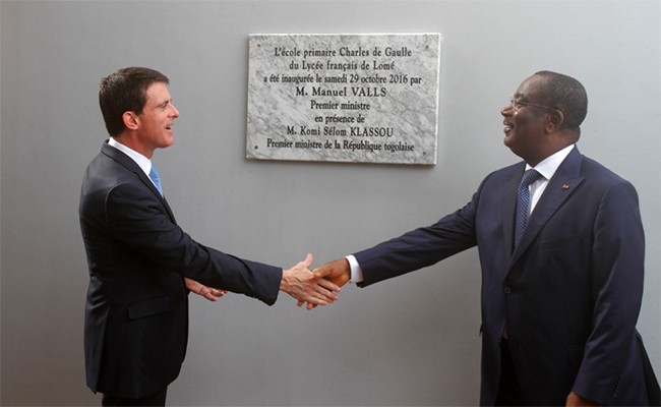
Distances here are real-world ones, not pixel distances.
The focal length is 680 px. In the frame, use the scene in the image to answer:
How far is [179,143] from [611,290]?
77.1 inches

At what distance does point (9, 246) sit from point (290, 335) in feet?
4.87

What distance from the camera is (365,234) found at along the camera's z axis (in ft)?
9.78

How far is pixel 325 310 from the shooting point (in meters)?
3.05

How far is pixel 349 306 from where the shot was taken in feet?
9.91

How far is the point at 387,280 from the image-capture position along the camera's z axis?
3.00 m

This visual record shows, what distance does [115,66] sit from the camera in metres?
3.17

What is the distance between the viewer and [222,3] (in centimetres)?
306

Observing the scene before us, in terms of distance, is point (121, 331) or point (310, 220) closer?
point (121, 331)

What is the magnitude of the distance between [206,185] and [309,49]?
2.55 feet

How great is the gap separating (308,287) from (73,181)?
4.44 feet

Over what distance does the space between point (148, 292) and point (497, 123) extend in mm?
1554

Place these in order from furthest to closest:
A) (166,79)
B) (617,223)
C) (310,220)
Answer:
(310,220) > (166,79) > (617,223)

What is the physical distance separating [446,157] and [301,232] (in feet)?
2.37

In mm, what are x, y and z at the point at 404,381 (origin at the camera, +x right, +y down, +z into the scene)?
(324, 780, 2975)

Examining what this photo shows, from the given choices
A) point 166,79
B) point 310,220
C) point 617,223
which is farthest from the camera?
point 310,220

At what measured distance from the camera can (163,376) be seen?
234 centimetres

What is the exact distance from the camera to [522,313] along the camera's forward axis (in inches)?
87.1

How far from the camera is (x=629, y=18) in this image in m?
2.69

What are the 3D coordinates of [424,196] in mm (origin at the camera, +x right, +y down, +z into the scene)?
(407, -29, 2926)

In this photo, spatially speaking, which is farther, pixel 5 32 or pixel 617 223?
pixel 5 32

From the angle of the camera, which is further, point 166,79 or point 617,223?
point 166,79

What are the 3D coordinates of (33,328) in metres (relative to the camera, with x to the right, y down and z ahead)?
(-1.47, 0.61, 3.34)
